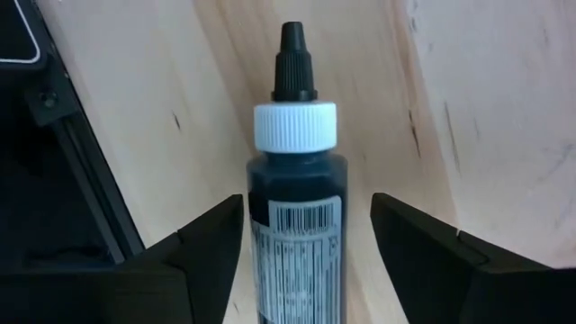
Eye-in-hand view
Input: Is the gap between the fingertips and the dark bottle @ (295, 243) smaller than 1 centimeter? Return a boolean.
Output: False
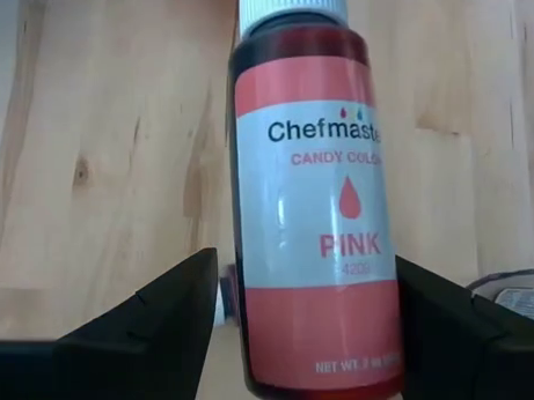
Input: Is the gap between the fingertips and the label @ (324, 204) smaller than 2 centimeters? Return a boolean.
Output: False
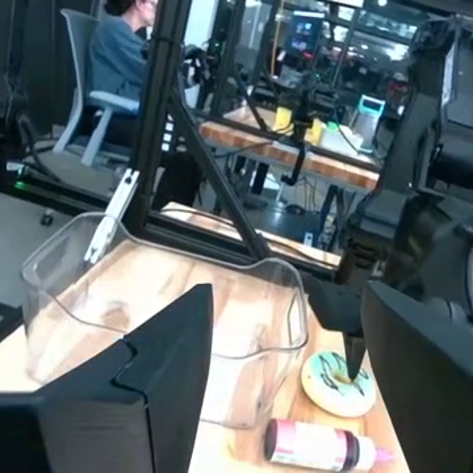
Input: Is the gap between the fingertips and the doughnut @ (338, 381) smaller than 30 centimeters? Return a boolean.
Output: False
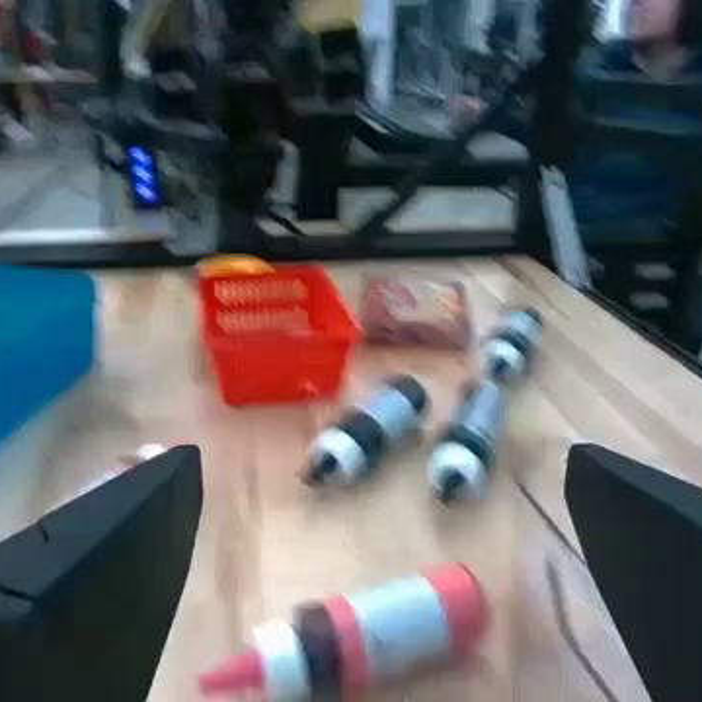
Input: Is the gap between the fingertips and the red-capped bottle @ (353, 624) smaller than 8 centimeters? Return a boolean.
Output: False
